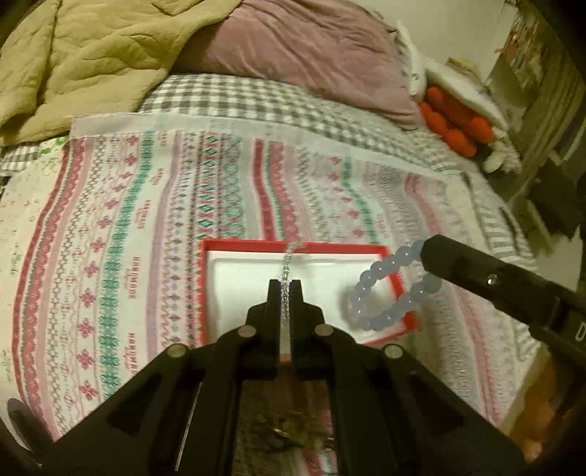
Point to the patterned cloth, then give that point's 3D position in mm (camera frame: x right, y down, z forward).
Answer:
(146, 227), at (-138, -4, 196)

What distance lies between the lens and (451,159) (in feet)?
1.932

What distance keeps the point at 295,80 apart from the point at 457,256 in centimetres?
55.5

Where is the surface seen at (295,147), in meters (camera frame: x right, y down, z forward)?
(0.017, -0.126, 0.323)

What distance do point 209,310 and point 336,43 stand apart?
711 mm

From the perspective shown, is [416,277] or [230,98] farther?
[230,98]

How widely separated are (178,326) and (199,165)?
0.690ft

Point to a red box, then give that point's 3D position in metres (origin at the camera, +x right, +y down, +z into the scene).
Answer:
(397, 283), at (0.112, 0.052, 0.199)

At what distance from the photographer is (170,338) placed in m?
0.151

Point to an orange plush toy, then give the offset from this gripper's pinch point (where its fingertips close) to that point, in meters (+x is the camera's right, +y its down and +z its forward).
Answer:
(454, 124), offset (0.722, -0.487, 0.536)

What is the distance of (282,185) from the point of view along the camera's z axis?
312mm

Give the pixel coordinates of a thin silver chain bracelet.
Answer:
(288,262)

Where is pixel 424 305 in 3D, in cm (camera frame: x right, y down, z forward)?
(19.1, 10.1, 25.1)

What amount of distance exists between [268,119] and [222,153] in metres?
0.103

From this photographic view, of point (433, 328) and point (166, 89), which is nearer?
point (433, 328)

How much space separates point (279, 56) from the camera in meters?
0.430

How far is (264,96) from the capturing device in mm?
364

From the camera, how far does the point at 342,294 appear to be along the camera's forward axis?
0.624ft

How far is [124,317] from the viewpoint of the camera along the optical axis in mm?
145

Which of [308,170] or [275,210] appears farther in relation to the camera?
[308,170]

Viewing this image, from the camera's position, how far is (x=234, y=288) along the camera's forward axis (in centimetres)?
16.4
